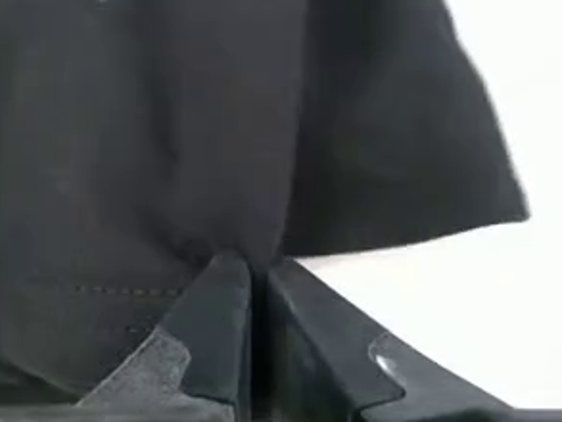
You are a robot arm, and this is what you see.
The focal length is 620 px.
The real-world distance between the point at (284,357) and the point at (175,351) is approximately 20 millimetres.
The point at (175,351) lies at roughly 69 millimetres from the camera.
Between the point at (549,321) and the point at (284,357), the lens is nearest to the point at (284,357).
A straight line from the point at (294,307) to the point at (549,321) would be 135 millimetres long.
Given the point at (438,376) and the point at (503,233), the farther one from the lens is the point at (503,233).
